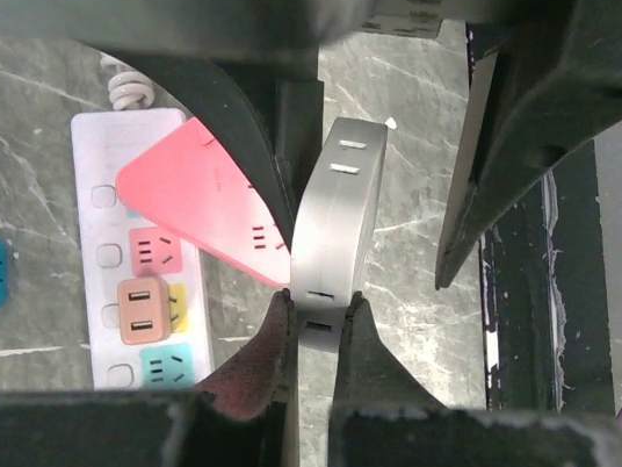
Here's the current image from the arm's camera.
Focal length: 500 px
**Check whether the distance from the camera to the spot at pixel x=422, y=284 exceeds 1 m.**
No.

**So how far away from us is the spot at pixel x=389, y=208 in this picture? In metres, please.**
0.416

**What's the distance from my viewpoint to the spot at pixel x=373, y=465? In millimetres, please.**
31

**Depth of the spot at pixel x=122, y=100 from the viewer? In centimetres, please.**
38.8

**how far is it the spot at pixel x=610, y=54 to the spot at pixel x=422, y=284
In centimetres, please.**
35.6

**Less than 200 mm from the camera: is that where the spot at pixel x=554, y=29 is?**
Yes.

